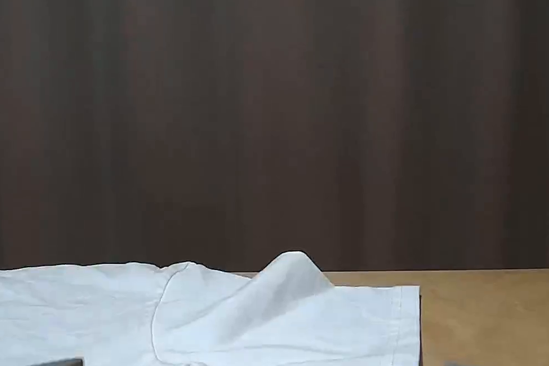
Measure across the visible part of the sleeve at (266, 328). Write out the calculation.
Real size ≈ 17.6 cm
Edges: (151, 330), (419, 326)
Size in the image = √((419 - 151)² + (330 - 326)²) = 268 px
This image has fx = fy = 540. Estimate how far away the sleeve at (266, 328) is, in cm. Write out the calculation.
Distance = focal length · real size / size in the image = 540 · 17.6 / 268 = 35.5 cm
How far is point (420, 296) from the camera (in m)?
0.42
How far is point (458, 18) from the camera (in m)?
0.95
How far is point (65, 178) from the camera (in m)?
1.03
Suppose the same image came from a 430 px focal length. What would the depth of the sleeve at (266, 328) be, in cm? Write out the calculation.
Distance = focal length · real size / size in the image = 430 · 17.6 / 268 = 28.2 cm
